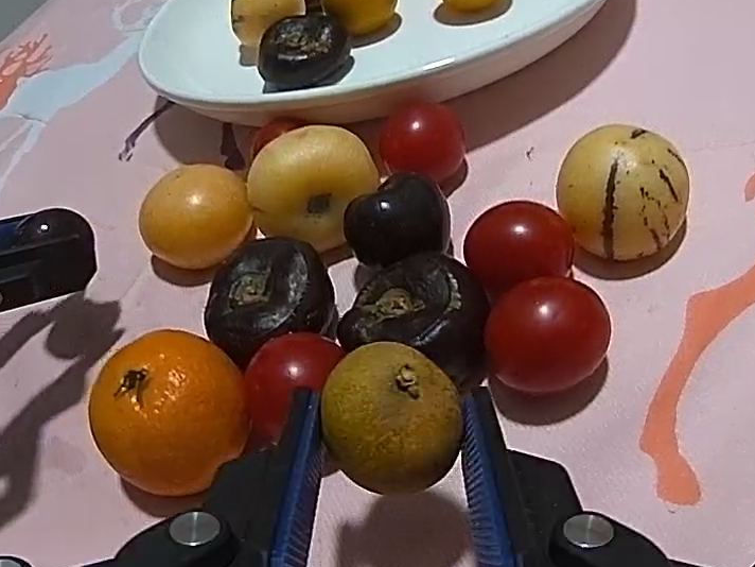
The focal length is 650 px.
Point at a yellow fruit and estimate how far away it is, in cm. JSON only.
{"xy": [621, 191], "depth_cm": 16.9}
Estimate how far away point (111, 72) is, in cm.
38.9
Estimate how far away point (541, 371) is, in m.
0.15
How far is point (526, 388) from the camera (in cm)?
15.2
